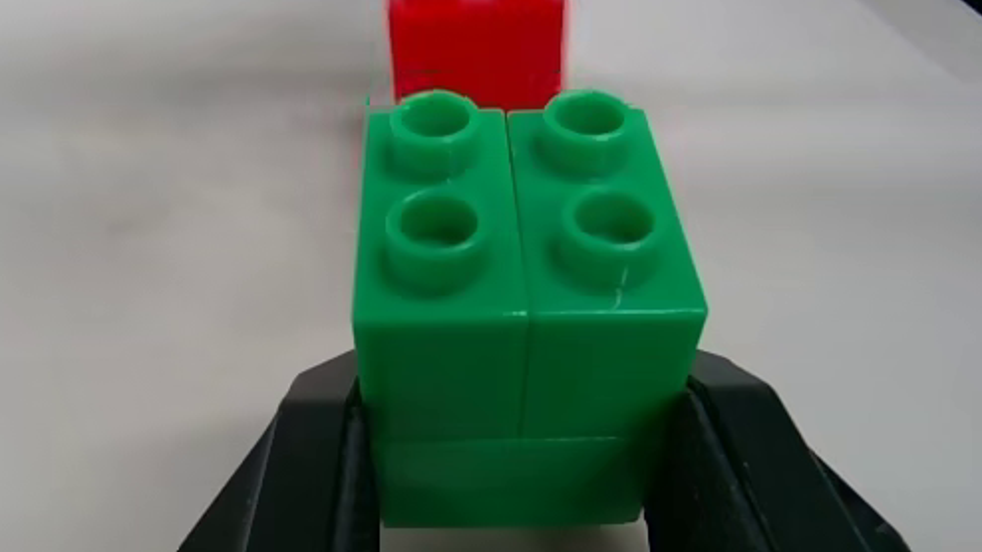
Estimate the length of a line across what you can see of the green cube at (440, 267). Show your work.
Real size ≈ 1.6 cm
Edge pixels: (356, 267), (521, 267)
Size in pixels = 521 - 356 = 165 px
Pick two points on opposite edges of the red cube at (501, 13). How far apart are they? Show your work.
Real size ≈ 3.0 cm
Edge pixels: (388, 13), (563, 13)
Size in pixels = 563 - 388 = 175 px
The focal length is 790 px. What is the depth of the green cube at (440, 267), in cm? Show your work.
Distance from the camera = focal length × real size / size in pixels = 790 × 1.6 / 165 = 7.7 cm
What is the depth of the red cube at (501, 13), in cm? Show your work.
Distance from the camera = focal length × real size / size in pixels = 790 × 3.0 / 175 = 13.5 cm
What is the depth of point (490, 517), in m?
0.087
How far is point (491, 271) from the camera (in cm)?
7.5
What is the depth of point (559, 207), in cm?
8.1
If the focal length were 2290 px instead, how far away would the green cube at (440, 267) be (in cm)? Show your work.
Distance from the camera = focal length × real size / size in pixels = 2290 × 1.6 / 165 = 22.2 cm
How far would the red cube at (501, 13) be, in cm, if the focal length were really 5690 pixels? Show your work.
Distance from the camera = focal length × real size / size in pixels = 5690 × 3.0 / 175 = 97.5 cm
